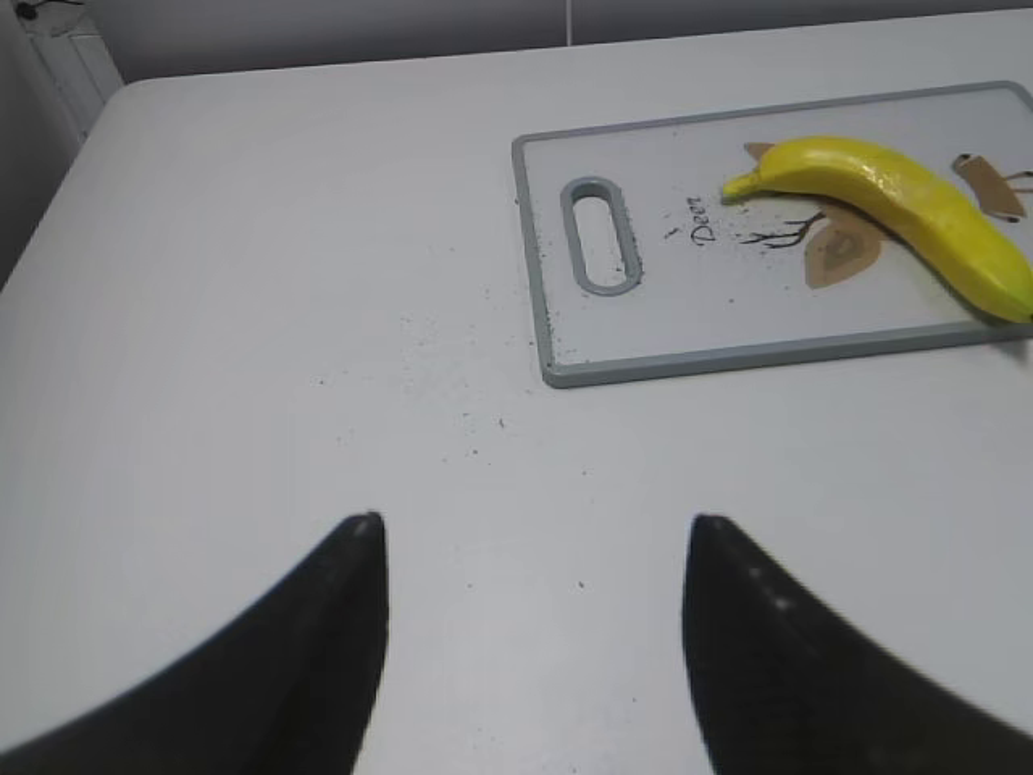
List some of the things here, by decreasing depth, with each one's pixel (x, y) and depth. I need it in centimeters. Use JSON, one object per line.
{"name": "gray cutting board", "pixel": [706, 299], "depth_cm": 45.5}
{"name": "yellow banana", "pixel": [932, 215], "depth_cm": 44.8}

